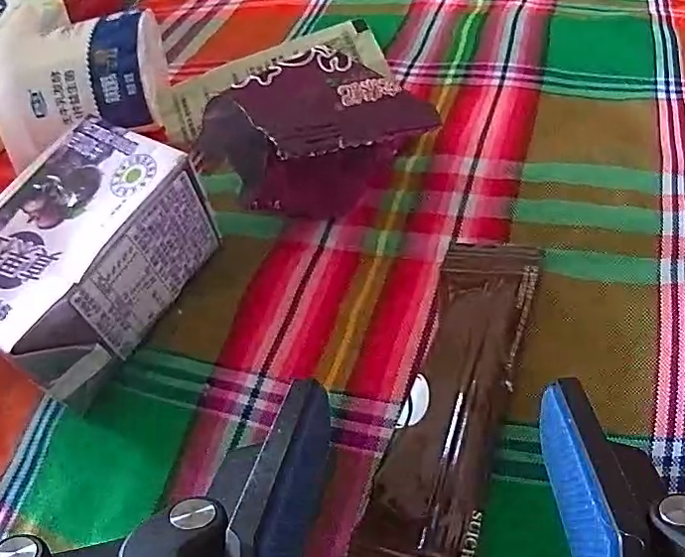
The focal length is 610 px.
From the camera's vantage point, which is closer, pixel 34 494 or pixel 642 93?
pixel 34 494

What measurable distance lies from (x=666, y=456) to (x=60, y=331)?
14.1 cm

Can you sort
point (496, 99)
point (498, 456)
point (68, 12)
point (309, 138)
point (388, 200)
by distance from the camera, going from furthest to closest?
point (68, 12) > point (496, 99) > point (388, 200) > point (309, 138) > point (498, 456)

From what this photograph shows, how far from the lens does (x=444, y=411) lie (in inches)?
4.83

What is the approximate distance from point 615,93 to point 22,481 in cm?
22.0

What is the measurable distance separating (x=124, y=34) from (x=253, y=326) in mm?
118

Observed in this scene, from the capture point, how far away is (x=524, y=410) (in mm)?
129

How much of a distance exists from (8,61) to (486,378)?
19.2cm

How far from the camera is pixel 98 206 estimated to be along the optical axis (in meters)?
0.151

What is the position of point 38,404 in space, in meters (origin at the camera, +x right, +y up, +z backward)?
(-0.089, -0.037, -0.159)

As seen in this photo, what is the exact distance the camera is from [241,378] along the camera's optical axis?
5.91 inches

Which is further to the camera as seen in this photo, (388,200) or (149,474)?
(388,200)

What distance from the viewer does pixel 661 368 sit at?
0.413 ft

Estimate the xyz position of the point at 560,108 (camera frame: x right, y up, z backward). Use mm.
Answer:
(71, 56, -188)

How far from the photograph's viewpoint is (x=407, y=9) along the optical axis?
252mm

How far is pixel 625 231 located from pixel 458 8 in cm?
14.4

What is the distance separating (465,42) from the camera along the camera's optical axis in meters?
0.225

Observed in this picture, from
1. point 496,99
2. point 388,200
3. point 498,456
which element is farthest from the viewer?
point 496,99

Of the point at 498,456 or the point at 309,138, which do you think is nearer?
the point at 498,456

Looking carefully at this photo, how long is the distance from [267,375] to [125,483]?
1.80 inches

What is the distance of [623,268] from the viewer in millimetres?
145

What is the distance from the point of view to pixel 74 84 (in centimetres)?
19.6

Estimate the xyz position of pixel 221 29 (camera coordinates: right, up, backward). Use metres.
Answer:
(-0.061, 0.119, -0.275)
